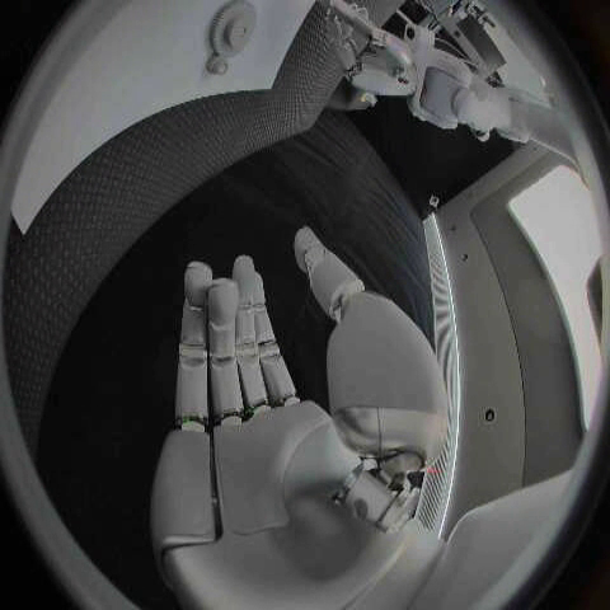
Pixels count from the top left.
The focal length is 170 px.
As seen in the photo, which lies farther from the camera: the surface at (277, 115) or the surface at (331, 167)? surface at (331, 167)
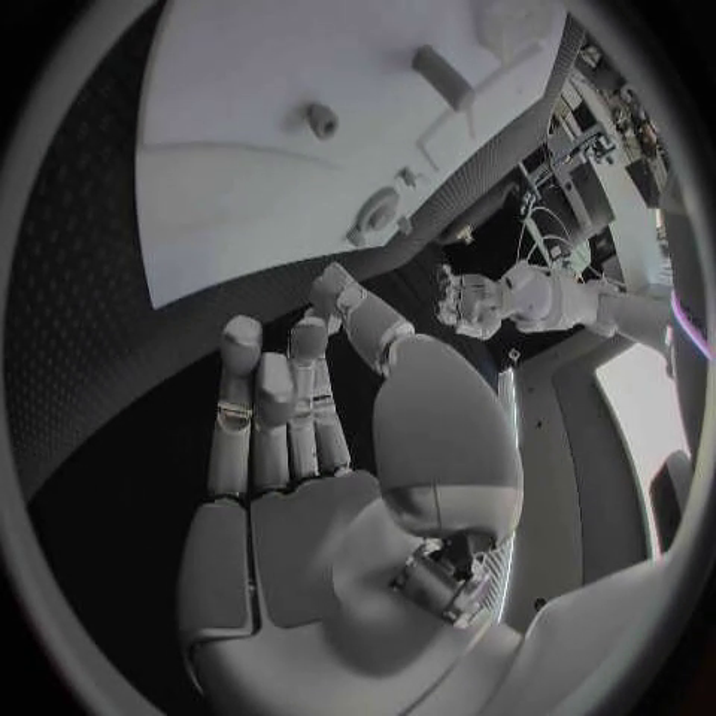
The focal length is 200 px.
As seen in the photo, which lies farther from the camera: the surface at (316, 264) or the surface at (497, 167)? surface at (497, 167)
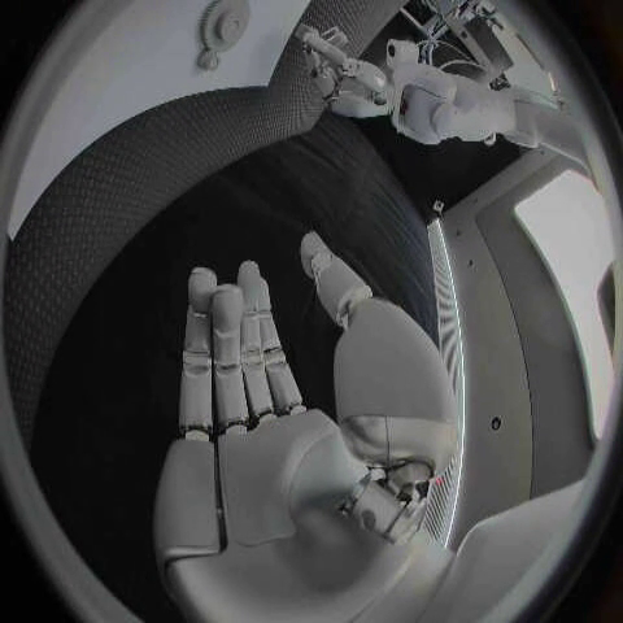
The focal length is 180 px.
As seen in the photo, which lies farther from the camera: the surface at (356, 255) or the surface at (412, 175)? surface at (412, 175)
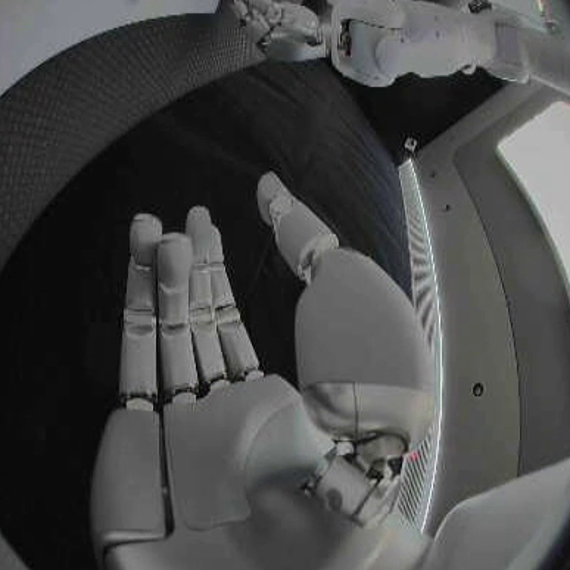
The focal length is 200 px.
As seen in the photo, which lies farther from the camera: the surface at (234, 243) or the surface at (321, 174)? surface at (321, 174)
